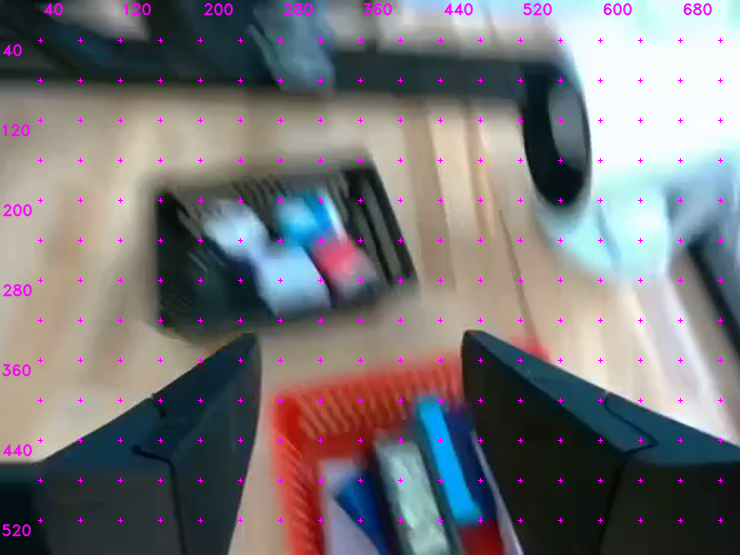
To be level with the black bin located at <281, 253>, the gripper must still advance 21.9 centimetres.
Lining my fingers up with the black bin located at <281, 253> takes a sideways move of 3.9 centimetres left.
